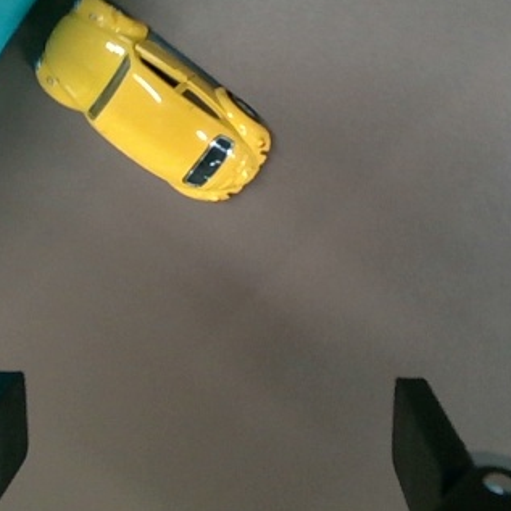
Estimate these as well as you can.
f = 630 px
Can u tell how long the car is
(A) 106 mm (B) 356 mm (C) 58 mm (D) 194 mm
(A)
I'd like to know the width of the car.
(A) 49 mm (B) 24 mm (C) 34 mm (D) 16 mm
(A)
